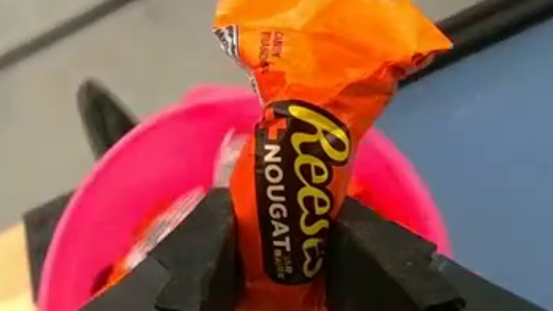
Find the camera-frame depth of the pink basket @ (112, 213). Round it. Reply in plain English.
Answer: Seen from the camera, the pink basket @ (112, 213) lies at a depth of 21 centimetres.
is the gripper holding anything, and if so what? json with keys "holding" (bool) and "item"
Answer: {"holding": true, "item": "Reese's Nougat bar in an orange wrapper"}
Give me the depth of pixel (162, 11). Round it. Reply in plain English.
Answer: The z-distance from the camera to pixel (162, 11) is 156 centimetres.
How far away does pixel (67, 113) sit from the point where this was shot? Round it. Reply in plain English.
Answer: Seen from the camera, pixel (67, 113) lies at a depth of 147 centimetres.
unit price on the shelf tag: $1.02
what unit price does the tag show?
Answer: $1.02
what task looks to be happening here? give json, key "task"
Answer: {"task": "moving a candy bar into or out of a container"}
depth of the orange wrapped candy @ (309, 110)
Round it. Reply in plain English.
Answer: The camera depth at the orange wrapped candy @ (309, 110) is 8 centimetres.
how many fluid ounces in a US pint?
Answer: 16 fluid ounces
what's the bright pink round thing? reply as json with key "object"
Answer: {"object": "open basket or bucket"}
